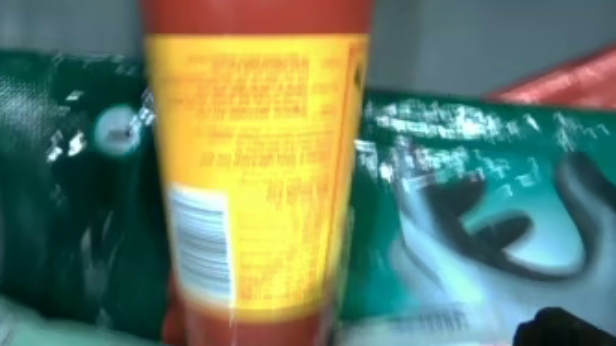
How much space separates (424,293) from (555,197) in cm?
5.3

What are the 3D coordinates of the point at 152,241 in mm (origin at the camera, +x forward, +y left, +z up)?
(196, 52, -23)

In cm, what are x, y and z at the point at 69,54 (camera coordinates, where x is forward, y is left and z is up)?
(18.0, 7.5, 3.7)

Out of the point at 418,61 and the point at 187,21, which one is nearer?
the point at 187,21

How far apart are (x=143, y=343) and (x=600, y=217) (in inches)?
6.19

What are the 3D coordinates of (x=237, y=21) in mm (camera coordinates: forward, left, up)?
(134, 16, 35)

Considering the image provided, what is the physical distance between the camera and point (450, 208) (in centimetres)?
20.4

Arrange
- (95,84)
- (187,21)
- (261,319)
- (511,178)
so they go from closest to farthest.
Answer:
(187,21)
(261,319)
(95,84)
(511,178)

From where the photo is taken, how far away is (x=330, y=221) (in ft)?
0.536

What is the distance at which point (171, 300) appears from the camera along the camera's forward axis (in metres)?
0.201

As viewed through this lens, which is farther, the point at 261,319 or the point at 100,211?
the point at 100,211

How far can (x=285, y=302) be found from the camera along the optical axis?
162mm

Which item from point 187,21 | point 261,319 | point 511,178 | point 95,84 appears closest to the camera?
point 187,21

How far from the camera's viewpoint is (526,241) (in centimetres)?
20.9

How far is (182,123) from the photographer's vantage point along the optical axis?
14.6 centimetres

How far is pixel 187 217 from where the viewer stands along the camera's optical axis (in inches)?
6.13

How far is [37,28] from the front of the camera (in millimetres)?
184

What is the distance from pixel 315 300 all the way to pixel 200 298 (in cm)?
3.2

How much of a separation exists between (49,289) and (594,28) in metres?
0.200

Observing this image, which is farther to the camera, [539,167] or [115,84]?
[539,167]

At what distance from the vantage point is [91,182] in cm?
18.9

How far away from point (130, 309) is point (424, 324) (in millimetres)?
98

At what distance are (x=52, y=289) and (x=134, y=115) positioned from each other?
0.217 feet
